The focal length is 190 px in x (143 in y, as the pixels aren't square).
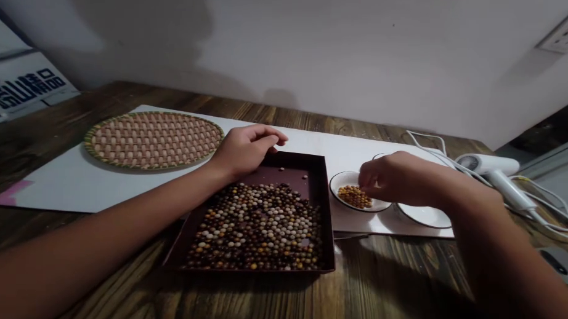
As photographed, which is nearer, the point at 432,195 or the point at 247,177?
the point at 432,195

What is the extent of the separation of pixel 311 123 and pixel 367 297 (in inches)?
21.10

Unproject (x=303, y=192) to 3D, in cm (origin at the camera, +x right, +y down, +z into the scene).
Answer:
(3.5, 7.8, 33.1)

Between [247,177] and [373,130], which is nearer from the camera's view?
[247,177]

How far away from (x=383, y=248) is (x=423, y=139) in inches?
20.78

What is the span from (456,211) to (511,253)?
0.065m

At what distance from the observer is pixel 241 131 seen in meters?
0.278

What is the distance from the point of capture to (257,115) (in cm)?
59.1

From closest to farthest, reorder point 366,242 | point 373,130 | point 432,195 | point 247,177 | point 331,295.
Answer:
point 432,195 < point 331,295 < point 366,242 < point 247,177 < point 373,130

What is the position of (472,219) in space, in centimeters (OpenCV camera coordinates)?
(18.0, 7.5, 15.3)

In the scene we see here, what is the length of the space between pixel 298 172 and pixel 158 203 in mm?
229

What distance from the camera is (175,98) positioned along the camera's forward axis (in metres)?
0.610

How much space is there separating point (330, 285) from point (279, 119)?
52.5 cm

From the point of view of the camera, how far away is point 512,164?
0.420 m

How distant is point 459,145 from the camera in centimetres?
58.7

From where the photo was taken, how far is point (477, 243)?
0.153 m

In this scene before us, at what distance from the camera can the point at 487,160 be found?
16.02 inches

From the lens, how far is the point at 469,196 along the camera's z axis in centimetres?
15.8

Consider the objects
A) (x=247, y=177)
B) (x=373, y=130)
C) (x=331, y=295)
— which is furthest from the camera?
(x=373, y=130)

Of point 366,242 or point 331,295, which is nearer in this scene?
point 331,295

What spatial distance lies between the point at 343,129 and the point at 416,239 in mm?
425

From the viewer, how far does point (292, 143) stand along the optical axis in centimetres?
47.4

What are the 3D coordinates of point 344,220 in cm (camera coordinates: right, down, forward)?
(10.1, 13.5, 29.5)
